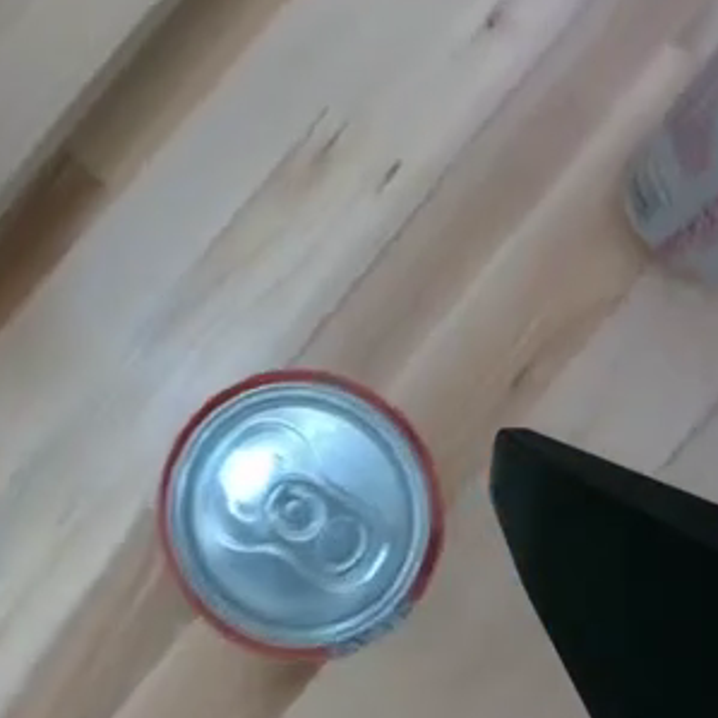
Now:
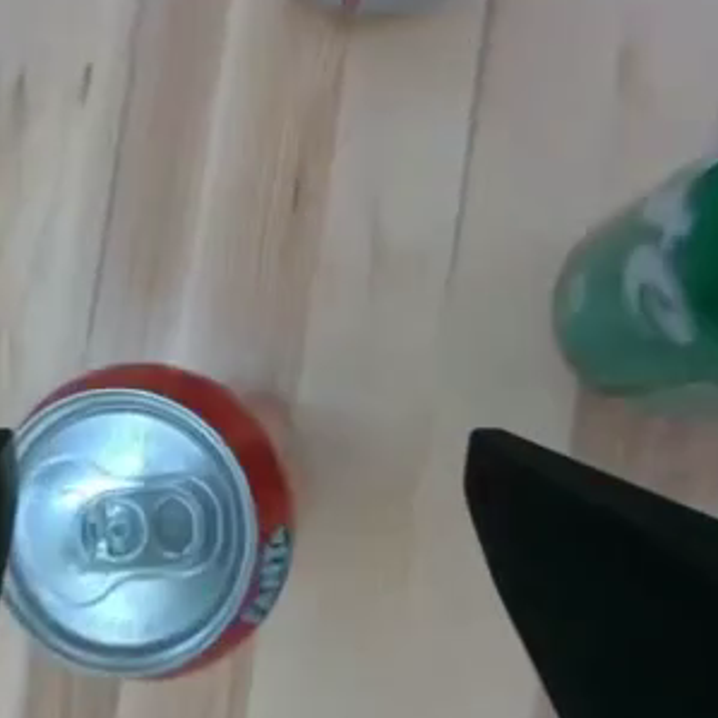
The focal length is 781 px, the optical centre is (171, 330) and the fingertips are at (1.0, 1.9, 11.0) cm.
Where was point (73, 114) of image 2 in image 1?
[364, 196]
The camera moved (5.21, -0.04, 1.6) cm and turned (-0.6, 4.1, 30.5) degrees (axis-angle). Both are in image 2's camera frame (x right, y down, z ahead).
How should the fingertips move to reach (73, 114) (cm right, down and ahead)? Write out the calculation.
In image 1: (364, 196)
Lens distortion: small
Without the rotation = (364, 196) rotated by (0.6, -4.1, -30.5) degrees = (213, 125)
Parallax in x = 213 − 73 = 140 px
Pixels from centre = 213 − 171 = 42 px
Depth = (focal length × move right − pixels from centre × move ahead) / parallax = (781 × 5.21 − 42 × 1.6) / 140 = (4069.01 − 67.2) / 140 = 4001.81 / 140 = 28.6 cm
Right of the camera = (x − centre x) × depth / focal length = (73 − 171) × 28.6 / 781 = -3.6 cm
Down from the camera = (y − centre y) × depth / focal length = (114 − 330) × 28.6 / 781 = -7.9 cm
From the fingertips = (right, down, depth) − fingertips = (-3.6, -7.9, 28.6) − (1.0, 1.9, 11.0) = (-4.6, -9.8, 17.6) cm
Would the fingertips close on that exact spot? no
